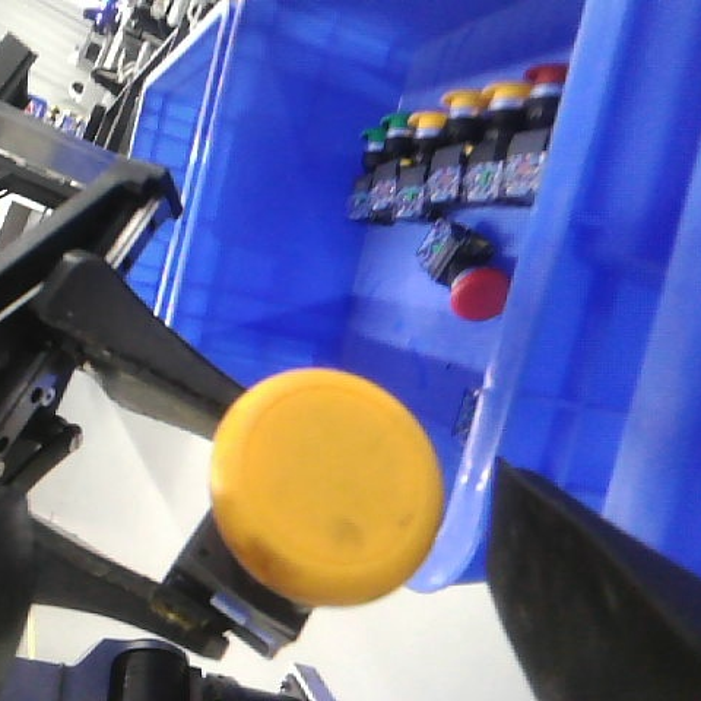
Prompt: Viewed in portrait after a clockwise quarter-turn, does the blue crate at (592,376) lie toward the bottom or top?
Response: bottom

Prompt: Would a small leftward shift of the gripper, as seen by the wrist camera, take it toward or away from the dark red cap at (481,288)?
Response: away from

